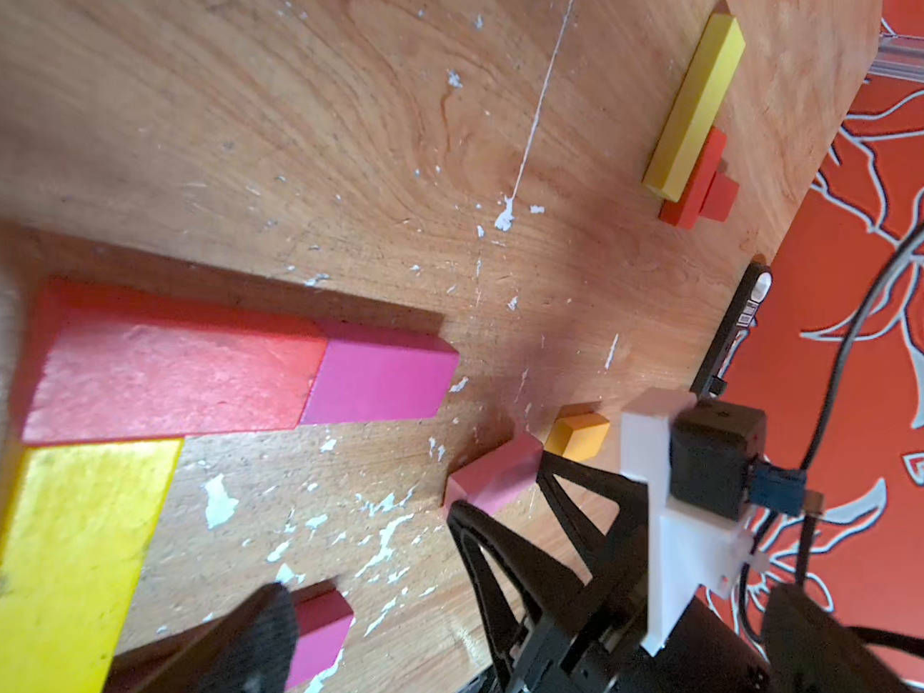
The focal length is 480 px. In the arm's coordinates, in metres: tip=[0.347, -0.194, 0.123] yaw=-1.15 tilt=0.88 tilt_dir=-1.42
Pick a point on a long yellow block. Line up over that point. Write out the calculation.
Long yellow block: pixel (77, 499)
Spot straight below the gripper: (295, 391)
Error right in the image ~ -0.051 m
Error up in the image ~ 0.004 m
Image right, in the arm's axes = (cos(yaw), sin(yaw)) = (cos(-1.15), sin(-1.15)) = (0.408, -0.913)
Image up, in the arm's axes = (-sin(yaw), cos(yaw)) = (0.913, 0.408)
Move = error right * image right + error up * image up = -0.051 * (0.408, -0.913) + 0.004 * (0.913, 0.408) = (-0.017, 0.048) m
Goal = tip + move = (0.347, -0.194) + (-0.017, 0.048) = (0.330, -0.146) m
Length of the move = sqrt((-0.017)**2 + 0.048**2) = 0.051 m
Lined up before moving (within 0.02 m)? 0.051 >= 0.02, so no
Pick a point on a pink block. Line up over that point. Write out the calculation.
Pink block: pixel (386, 371)
Spot straight below the gripper: (295, 391)
Error right in the image ~ 0.029 m
Error up in the image ~ -0.013 m, after correcting for the viewing angle (in raw pixels, the point is above the landing spot)
Image right, in the arm's axes = (cos(yaw), sin(yaw)) = (cos(-1.15), sin(-1.15)) = (0.408, -0.913)
Image up, in the arm's axes = (-sin(yaw), cos(yaw)) = (0.913, 0.408)
Move = error right * image right + error up * image up = 0.029 * (0.408, -0.913) + (-0.013) * (0.913, 0.408) = (0.000, -0.032) m
Goal = tip + move = (0.347, -0.194) + (0.000, -0.032) = (0.347, -0.226) m
Length of the move = sqrt(0.000**2 + (-0.032)**2) = 0.032 m
Lined up before moving (within 0.02 m)? 0.032 >= 0.02, so no
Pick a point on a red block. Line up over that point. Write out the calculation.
Red block: pixel (134, 364)
Spot straight below the gripper: (295, 391)
Error right in the image ~ -0.028 m
Error up in the image ~ 0.028 m
Image right, in the arm's axes = (cos(yaw), sin(yaw)) = (cos(-1.15), sin(-1.15)) = (0.408, -0.913)
Image up, in the arm's axes = (-sin(yaw), cos(yaw)) = (0.913, 0.408)
Move = error right * image right + error up * image up = -0.028 * (0.408, -0.913) + 0.028 * (0.913, 0.408) = (0.014, 0.037) m
Goal = tip + move = (0.347, -0.194) + (0.014, 0.037) = (0.361, -0.157) m
Length of the move = sqrt(0.014**2 + 0.037**2) = 0.040 m
Lined up before moving (within 0.02 m)? 0.040 >= 0.02, so no
